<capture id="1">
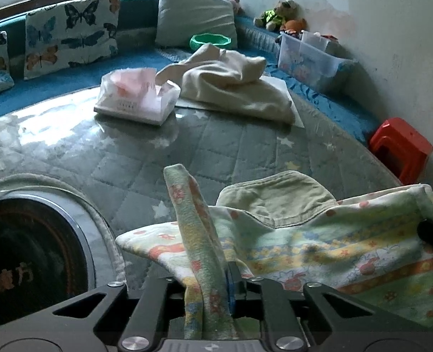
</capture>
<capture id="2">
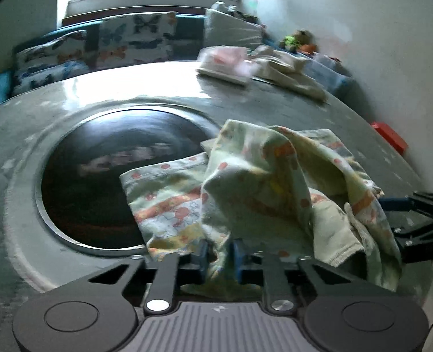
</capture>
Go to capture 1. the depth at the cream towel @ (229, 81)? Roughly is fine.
45 cm
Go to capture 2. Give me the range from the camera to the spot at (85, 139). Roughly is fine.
24 cm
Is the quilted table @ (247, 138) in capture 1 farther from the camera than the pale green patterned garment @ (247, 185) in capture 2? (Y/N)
Y
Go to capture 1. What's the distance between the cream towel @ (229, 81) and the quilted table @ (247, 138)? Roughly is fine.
13 cm
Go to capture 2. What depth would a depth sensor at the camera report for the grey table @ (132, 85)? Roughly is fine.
36 cm
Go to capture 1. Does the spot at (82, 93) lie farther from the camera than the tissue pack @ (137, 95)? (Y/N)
Y
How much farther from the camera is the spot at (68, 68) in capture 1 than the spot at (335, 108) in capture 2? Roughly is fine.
81 cm
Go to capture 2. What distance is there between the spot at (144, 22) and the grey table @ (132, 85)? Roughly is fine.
143 cm
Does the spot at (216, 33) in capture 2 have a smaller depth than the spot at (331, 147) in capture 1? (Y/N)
N
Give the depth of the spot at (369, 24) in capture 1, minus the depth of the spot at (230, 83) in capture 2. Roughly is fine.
76 cm
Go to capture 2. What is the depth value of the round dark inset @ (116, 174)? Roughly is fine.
21 cm
